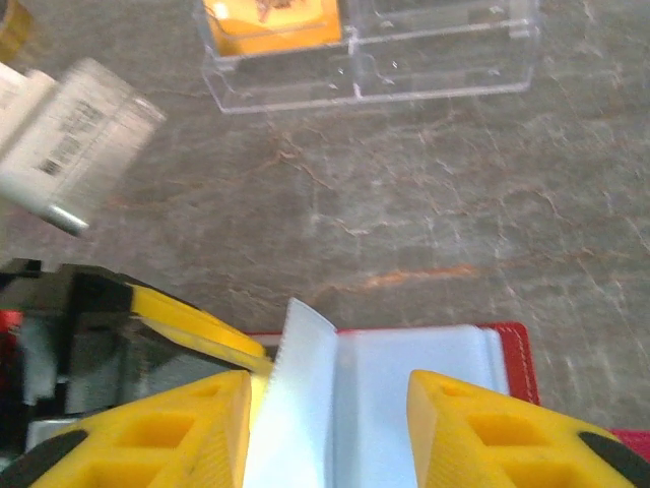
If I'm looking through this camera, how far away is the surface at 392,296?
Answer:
194 mm
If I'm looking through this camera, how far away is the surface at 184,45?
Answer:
327 mm
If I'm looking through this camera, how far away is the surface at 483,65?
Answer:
237 mm
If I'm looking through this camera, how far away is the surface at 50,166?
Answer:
100 mm
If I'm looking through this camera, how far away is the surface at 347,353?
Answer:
180 mm
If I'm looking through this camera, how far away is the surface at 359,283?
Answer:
201 mm
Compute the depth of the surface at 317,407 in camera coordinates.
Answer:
161 mm
